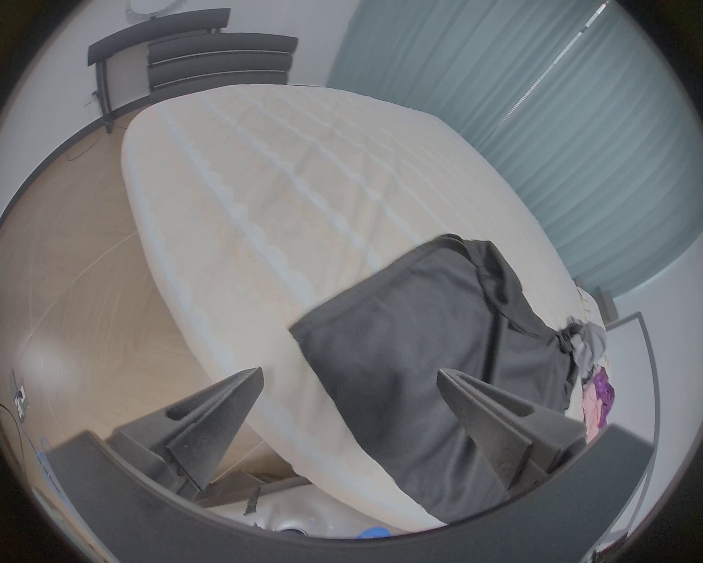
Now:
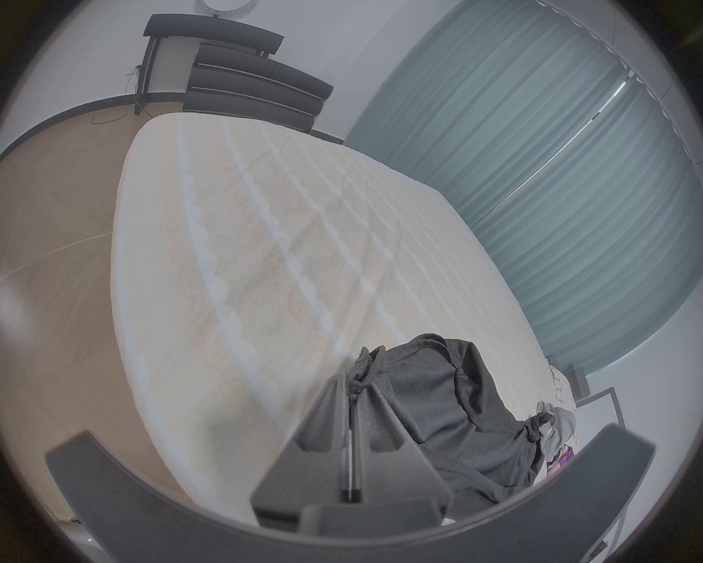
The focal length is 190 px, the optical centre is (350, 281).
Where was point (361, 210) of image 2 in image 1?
[354, 136]
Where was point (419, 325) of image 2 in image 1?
[432, 227]
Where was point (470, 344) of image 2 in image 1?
[488, 243]
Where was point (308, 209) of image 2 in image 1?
[304, 141]
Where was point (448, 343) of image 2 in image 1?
[466, 243]
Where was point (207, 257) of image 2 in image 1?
[224, 191]
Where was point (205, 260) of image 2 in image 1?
[223, 193]
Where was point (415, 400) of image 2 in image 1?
[438, 287]
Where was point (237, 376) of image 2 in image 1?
[269, 273]
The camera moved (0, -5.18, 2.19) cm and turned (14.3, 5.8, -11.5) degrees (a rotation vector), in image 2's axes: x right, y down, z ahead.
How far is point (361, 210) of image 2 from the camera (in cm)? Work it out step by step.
Match in image 1: (354, 136)
Lens distortion: too large to triangulate
Depth by eye ≈ 32.4 cm
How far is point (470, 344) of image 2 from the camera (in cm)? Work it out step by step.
Match in image 1: (488, 243)
Lens distortion: too large to triangulate
Depth by eye ≈ 23.7 cm
